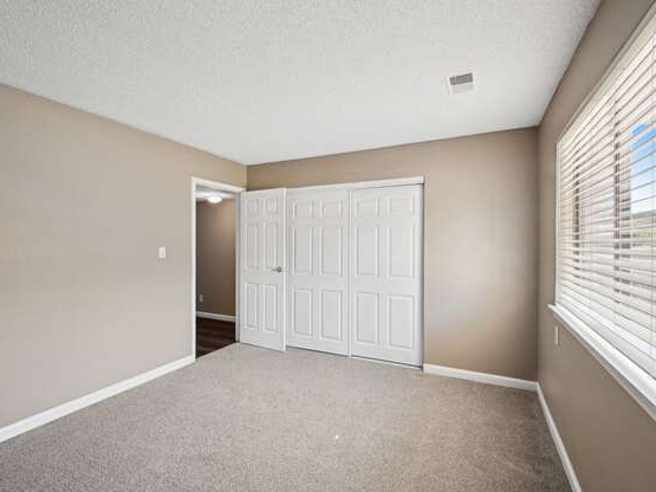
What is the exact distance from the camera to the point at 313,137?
337 centimetres

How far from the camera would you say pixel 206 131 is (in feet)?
10.6

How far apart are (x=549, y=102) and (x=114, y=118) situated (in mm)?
3546

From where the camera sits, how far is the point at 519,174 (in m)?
3.00

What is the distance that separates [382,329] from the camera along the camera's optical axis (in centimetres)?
367

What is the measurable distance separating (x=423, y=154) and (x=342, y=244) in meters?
1.32

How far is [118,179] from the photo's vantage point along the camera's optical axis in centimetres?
306

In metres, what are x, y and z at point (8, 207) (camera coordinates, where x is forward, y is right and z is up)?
(2.38, -2.17, 0.26)

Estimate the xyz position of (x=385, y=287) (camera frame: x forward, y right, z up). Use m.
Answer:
(3.64, 0.64, -0.46)

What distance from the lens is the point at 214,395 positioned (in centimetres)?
293

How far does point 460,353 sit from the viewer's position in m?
3.25

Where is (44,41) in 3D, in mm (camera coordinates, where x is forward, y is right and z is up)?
(1846, -1502, 1082)

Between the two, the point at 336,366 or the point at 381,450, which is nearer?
the point at 381,450

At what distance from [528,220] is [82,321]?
154 inches

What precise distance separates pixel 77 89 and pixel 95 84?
0.19 meters

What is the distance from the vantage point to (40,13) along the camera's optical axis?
1629 millimetres

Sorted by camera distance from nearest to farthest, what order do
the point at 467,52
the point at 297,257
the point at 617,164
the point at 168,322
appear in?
the point at 617,164, the point at 467,52, the point at 168,322, the point at 297,257

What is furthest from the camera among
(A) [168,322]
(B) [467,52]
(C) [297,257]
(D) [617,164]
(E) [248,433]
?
(C) [297,257]

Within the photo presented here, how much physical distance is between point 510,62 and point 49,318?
3602mm

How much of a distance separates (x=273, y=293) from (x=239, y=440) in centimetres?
206

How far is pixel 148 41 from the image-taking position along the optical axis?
1.83 m

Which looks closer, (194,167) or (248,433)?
(248,433)

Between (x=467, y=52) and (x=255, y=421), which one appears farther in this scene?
(x=255, y=421)
